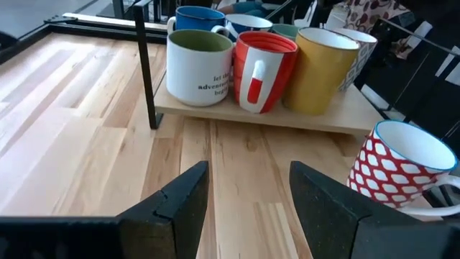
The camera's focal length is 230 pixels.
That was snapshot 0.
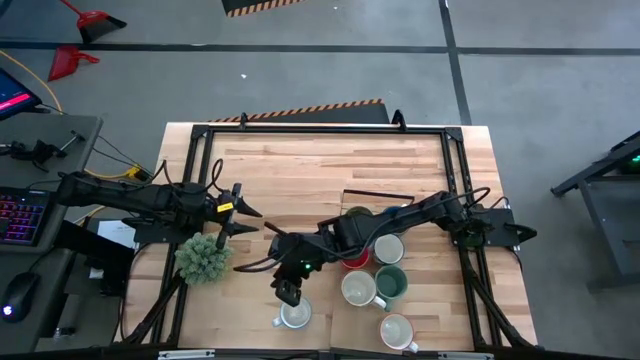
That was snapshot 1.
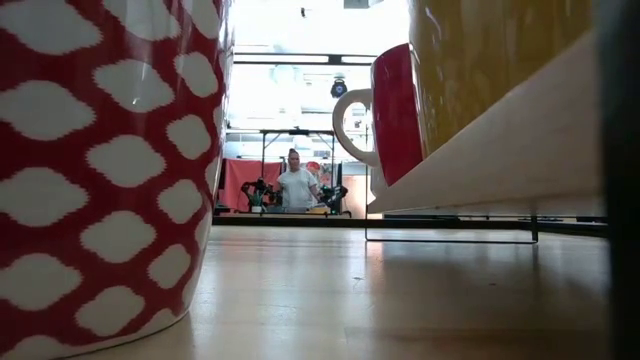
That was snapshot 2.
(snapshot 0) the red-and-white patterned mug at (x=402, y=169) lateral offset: 17 cm right
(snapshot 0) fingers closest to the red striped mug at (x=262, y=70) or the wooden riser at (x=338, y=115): the red striped mug
